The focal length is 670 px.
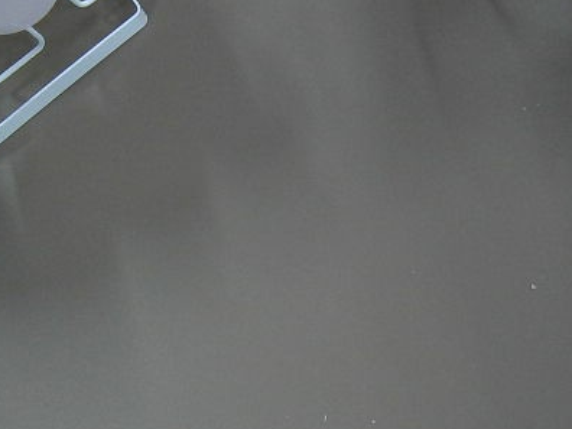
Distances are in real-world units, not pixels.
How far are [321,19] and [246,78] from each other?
2.19 inches

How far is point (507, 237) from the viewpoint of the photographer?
1.219 ft

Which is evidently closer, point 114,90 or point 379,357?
point 379,357

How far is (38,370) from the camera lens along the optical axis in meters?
0.390

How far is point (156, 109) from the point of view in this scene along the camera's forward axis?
1.329ft

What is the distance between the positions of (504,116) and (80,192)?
24.9cm

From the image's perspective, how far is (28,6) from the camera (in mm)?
319

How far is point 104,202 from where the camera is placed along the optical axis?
40.0 centimetres

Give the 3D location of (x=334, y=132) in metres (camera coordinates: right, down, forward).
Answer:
(0.028, -0.047, 0.391)

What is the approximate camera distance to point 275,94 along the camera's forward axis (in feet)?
1.307

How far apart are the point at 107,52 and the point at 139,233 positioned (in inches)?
4.31

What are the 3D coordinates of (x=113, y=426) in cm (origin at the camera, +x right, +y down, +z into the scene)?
(-9.9, 12.2, 38.0)

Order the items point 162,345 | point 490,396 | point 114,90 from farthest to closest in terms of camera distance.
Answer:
1. point 114,90
2. point 162,345
3. point 490,396

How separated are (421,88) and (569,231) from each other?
11.6 cm

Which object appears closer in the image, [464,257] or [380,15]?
[464,257]

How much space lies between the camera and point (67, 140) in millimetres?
408

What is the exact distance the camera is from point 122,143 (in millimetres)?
404

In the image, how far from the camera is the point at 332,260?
0.380 meters

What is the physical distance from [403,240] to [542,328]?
9.0cm

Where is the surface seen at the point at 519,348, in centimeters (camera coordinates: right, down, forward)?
(12.8, 7.4, 36.2)

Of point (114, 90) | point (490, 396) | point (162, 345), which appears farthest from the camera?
point (114, 90)

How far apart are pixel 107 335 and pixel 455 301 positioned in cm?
20.0
